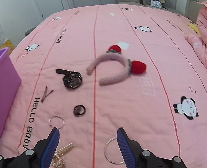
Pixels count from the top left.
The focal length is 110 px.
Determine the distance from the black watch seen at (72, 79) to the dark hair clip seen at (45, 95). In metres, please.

approx 0.121 m

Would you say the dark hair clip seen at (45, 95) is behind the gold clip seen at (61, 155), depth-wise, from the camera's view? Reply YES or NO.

YES.

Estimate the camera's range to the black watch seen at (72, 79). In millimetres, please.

Depth: 366 mm.

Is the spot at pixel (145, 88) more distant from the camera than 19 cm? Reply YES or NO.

YES.

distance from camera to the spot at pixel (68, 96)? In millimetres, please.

Maybe 367 mm.

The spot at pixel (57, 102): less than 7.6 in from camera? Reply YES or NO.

NO.

